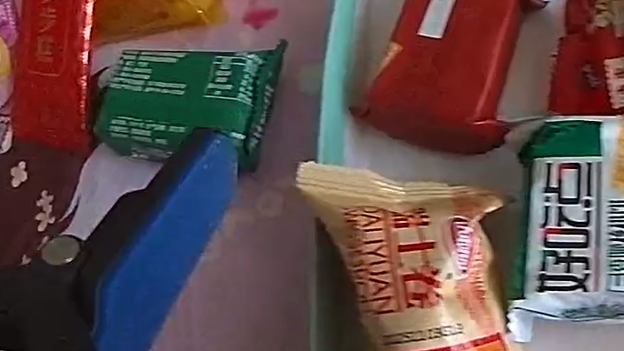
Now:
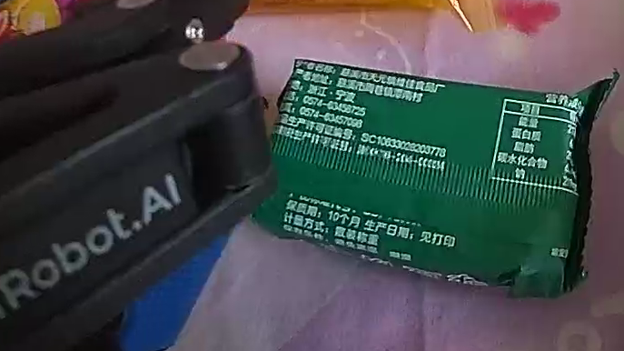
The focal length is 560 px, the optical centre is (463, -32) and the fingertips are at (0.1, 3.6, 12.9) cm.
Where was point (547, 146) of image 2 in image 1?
[233, 78]
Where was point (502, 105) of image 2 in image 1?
[213, 60]
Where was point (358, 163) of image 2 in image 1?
[144, 96]
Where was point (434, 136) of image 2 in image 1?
[181, 79]
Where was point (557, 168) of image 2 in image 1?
[236, 89]
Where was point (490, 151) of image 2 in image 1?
[205, 83]
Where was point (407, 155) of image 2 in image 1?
[167, 89]
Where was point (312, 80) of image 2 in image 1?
[128, 58]
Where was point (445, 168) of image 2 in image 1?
[183, 94]
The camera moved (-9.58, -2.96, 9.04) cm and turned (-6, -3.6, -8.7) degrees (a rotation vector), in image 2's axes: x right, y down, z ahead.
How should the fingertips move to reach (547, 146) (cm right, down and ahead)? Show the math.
Match in image 1: (233, 78)
Lens distortion: too large to triangulate
Depth: about 11.3 cm
Right of the camera: about 1.8 cm
Down from the camera: about 3.8 cm
From the fingertips = (right, down, depth) - fingertips = (1.8, 3.8, 11.3) - (0.1, 3.6, 12.9) = (1.7, 0.2, -1.6) cm
Is that point where the fingertips would close? yes
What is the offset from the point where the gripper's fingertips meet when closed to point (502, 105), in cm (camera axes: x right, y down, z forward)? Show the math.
Match in image 1: (213, 60)
Lens distortion: too large to triangulate
Depth: about 11.8 cm
Right of the camera = (x - centre x) * depth / focal length = (502 - 463) * 11.8 / 560 = 0.8 cm
Down from the camera = (y - centre y) * depth / focal length = (105 - (-32)) * 11.8 / 560 = 2.9 cm
From the fingertips = (right, down, depth) - fingertips = (0.8, 2.9, 11.8) - (0.1, 3.6, 12.9) = (0.7, -0.7, -1.1) cm
Is that point where the fingertips would close? yes
